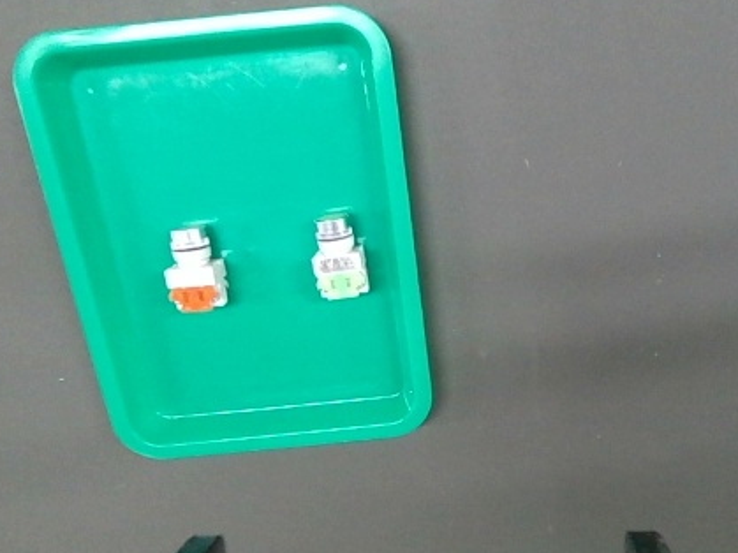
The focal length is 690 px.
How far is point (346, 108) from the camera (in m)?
0.512
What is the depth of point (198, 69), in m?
0.500
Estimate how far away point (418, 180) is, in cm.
53.1
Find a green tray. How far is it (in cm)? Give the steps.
Pixel: (245, 127)
Opposite edges: (197, 20), (248, 450)
Span in the image = sqrt((248 - 197)^2 + (450 - 20)^2) = 433 px
Real span ≈ 33.4 cm
Depth = focal length * real span / span in the image = 690 * 33.4 / 433 = 53.2 cm
